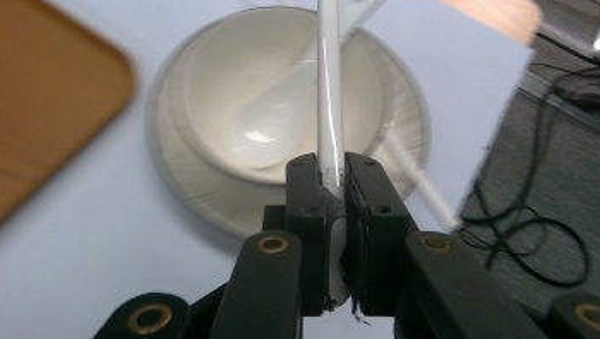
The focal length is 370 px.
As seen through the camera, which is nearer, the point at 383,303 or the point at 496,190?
the point at 383,303

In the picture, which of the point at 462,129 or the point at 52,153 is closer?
the point at 52,153

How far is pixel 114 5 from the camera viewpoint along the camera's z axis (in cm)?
30.3

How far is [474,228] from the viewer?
954mm

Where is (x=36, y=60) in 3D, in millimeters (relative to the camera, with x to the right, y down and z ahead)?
(-192, -80, 269)

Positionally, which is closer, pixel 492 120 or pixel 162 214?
pixel 162 214

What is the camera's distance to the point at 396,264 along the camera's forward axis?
0.076 m

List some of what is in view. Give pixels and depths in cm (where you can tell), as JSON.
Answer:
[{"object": "bowl", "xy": [220, 69], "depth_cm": 22.3}, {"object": "white chopstick", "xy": [330, 62]}]

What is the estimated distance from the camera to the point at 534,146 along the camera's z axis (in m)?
1.078

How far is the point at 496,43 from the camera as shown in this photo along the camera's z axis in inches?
13.15

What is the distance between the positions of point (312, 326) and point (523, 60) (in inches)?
11.44

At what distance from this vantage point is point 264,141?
0.249 meters

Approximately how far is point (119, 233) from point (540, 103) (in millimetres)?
1276

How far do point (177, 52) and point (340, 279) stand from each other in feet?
0.710

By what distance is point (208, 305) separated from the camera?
0.065 m

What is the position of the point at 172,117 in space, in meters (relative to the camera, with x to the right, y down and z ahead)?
(-0.082, -0.034, 0.238)

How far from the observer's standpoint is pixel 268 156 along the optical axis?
24.6 centimetres

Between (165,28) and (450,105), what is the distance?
23.9 cm
